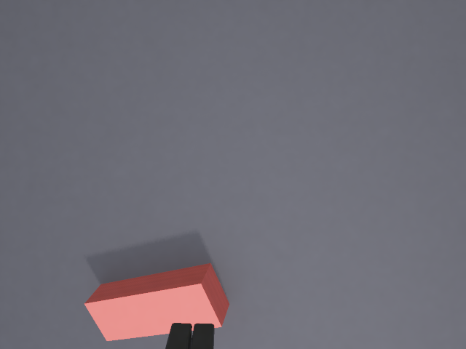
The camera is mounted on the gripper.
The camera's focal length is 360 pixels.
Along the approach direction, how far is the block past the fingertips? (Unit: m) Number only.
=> 0.142
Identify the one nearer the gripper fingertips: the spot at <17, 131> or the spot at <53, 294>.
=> spot at <17, 131>
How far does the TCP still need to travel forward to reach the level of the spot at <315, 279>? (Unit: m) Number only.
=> 0.131
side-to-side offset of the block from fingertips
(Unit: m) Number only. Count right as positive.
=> -0.041
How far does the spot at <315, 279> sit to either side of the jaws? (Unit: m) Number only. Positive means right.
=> 0.080
